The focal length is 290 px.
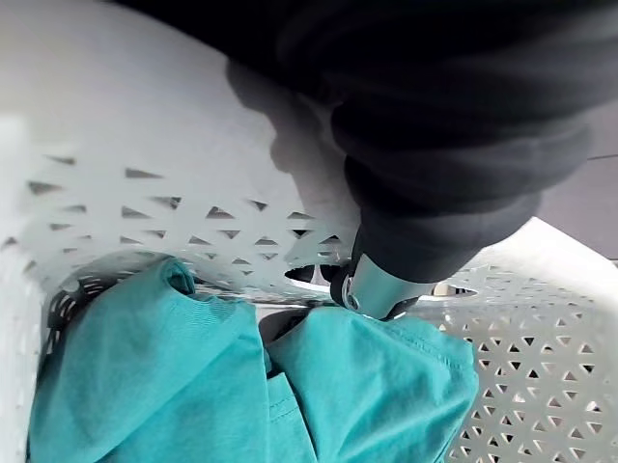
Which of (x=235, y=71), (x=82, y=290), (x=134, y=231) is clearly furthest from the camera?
(x=82, y=290)

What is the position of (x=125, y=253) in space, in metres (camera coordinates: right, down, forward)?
(-0.055, 0.003, 0.085)

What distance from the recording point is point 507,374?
204 millimetres

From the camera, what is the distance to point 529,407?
0.193m

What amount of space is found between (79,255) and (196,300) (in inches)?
1.43

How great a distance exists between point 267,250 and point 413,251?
46mm

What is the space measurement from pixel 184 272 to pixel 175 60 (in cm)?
7.1

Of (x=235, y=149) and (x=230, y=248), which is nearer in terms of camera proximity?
(x=235, y=149)

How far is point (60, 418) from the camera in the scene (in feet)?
0.290

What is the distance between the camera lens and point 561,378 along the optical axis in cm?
18.9

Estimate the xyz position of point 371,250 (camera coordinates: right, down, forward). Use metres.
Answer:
(0.013, 0.002, 0.071)

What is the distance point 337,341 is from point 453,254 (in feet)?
0.374

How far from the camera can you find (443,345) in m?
0.185

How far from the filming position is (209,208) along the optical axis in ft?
0.221

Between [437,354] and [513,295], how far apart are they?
0.056m

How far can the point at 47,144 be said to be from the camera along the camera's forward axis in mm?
48

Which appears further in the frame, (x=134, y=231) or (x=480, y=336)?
(x=480, y=336)

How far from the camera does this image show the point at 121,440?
0.311 feet

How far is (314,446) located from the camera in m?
0.147

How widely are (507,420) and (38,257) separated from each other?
26.5 centimetres

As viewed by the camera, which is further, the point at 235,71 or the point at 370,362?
the point at 370,362

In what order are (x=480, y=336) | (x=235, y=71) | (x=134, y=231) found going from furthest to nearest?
1. (x=480, y=336)
2. (x=134, y=231)
3. (x=235, y=71)

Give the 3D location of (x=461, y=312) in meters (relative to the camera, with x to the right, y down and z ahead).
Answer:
(0.111, 0.054, 0.223)
